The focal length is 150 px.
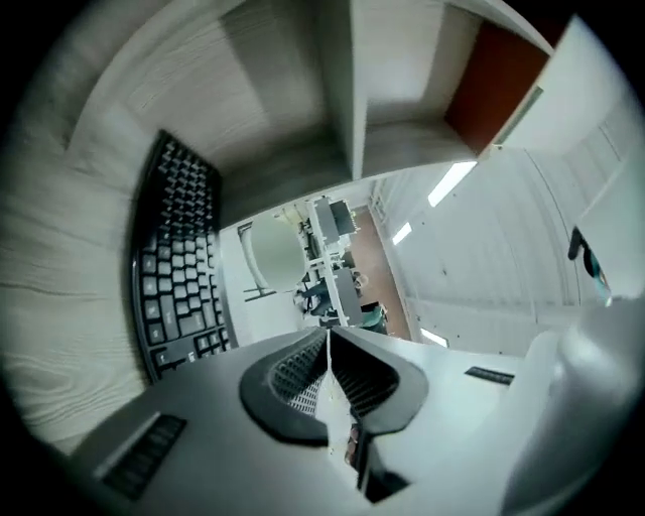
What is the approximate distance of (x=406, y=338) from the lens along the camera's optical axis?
376.3 centimetres

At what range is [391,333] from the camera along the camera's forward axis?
386.1 centimetres

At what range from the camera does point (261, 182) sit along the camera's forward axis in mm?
272

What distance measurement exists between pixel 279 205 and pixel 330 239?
194.3 cm

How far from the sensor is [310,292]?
2.582 metres

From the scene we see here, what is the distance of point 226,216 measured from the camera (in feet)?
0.898

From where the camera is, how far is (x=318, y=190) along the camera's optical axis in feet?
0.796

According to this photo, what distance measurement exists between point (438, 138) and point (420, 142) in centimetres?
5.4

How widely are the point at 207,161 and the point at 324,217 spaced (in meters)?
2.075

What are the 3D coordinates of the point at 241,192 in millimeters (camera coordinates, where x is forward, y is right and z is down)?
(278, -171, -130)

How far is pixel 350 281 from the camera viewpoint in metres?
1.987

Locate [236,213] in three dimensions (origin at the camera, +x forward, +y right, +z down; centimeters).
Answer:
(27.0, -17.4, -8.4)

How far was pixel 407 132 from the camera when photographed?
233mm

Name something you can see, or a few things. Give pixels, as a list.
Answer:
- keyboard (177, 263)
